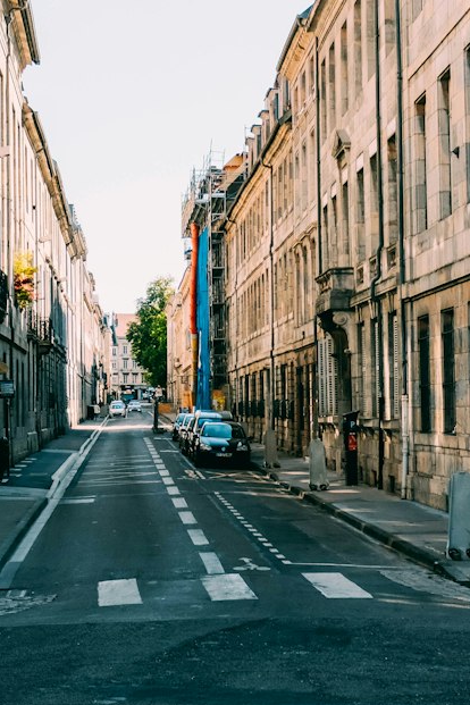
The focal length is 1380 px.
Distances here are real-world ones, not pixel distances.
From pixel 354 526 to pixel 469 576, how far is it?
316 inches

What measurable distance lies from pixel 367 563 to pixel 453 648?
755cm

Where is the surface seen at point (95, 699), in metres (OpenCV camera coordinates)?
(-0.95, 2.37, 9.36)

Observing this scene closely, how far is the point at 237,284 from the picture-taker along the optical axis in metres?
79.8

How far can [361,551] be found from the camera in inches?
820

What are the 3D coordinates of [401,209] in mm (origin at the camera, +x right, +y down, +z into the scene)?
(3668, -3169, 31173)

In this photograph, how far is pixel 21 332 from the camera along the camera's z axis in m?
50.5

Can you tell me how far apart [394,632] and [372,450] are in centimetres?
2257

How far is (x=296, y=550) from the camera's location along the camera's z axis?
67.5 ft

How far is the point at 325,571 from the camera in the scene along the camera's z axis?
58.7 ft

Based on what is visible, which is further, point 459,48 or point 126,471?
point 126,471

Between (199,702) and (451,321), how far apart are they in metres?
18.4

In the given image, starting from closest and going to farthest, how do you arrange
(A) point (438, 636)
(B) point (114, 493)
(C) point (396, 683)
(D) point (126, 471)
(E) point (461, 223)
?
(C) point (396, 683)
(A) point (438, 636)
(E) point (461, 223)
(B) point (114, 493)
(D) point (126, 471)

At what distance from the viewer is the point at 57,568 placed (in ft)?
61.6

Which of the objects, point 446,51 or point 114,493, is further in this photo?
point 114,493

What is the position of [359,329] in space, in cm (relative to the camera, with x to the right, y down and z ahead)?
(333, -61, 3773)

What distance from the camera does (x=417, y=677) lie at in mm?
10220

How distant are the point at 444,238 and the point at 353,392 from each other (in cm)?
1210

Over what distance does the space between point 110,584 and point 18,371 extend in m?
34.5

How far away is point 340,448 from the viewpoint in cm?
4096

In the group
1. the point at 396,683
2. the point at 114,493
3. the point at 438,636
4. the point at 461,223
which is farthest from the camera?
the point at 114,493

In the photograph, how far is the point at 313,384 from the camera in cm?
4780
